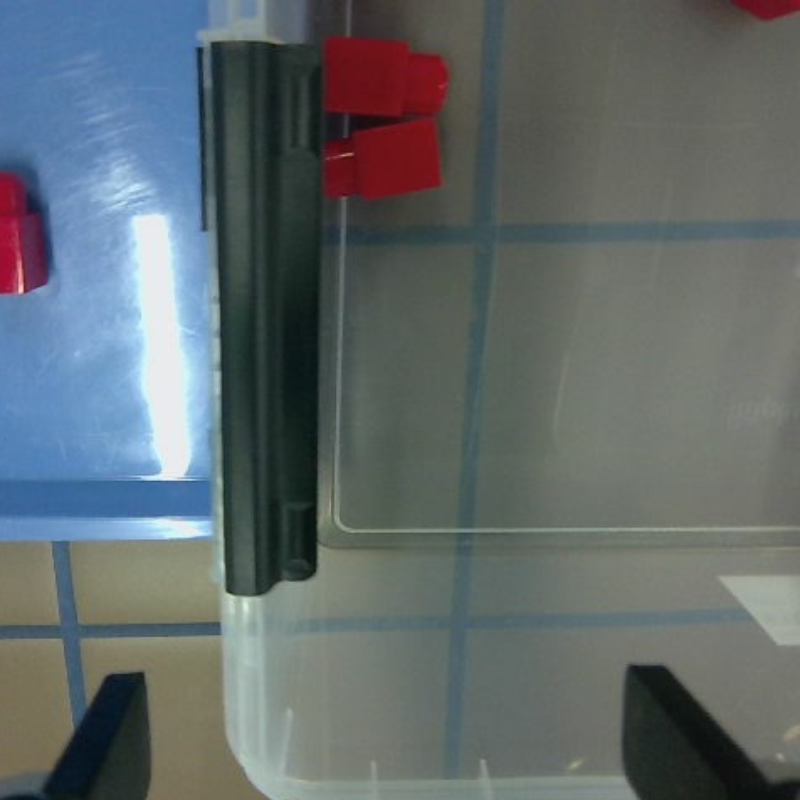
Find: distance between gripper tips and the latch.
Close to 4.8 inches.

